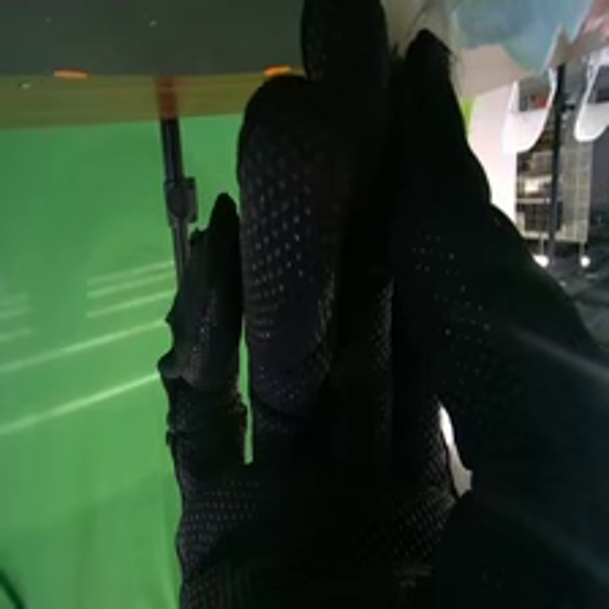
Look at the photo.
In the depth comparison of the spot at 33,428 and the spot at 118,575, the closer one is the spot at 33,428.
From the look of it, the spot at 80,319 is 1043 millimeters from the camera.
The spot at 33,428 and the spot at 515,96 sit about 3241 millimeters from each other.
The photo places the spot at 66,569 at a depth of 1121 millimeters.
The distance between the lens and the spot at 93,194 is 1019 millimeters.
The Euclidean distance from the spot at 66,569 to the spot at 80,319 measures 537 millimeters.
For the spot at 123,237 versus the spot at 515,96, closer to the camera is the spot at 123,237.
